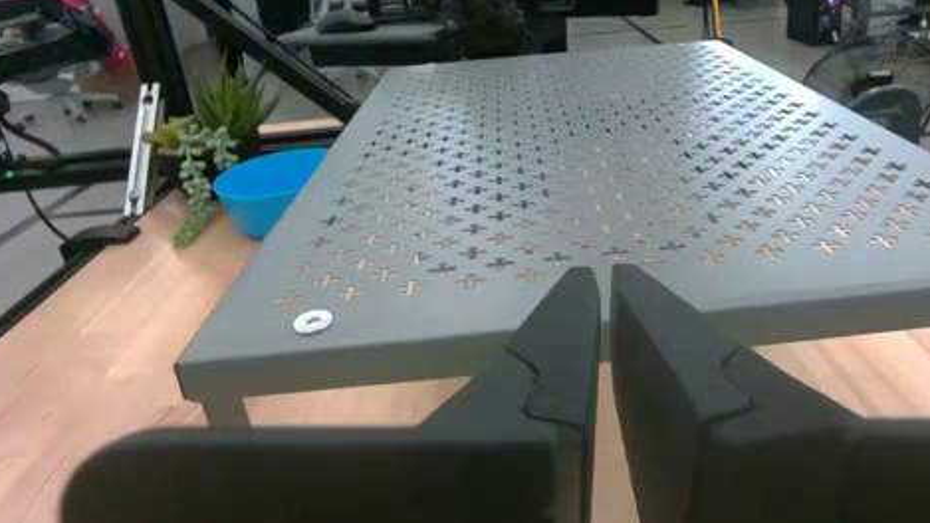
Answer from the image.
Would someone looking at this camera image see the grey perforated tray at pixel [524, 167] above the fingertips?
Yes.
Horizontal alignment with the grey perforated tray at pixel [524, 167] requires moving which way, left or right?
From what I can see, left.
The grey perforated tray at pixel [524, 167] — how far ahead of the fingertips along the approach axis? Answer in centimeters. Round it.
The grey perforated tray at pixel [524, 167] is 14 centimeters ahead.
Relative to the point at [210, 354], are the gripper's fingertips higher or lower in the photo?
In the photo, the gripper's fingertips appear higher than the point at [210, 354].
